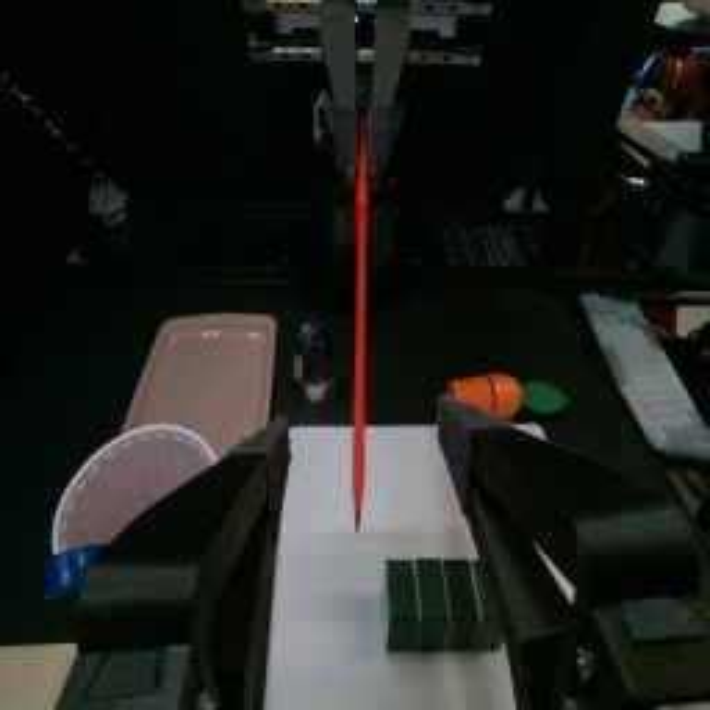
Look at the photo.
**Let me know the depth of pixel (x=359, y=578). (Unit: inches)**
About 15.4 in.

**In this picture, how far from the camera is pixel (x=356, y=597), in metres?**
About 0.379 m.

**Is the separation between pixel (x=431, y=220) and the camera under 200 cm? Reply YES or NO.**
YES.

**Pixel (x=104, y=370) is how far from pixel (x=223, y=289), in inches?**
About 7.5 in.

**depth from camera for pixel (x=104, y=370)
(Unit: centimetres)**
About 55.0 cm.

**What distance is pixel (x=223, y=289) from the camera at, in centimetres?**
About 66.6 cm.

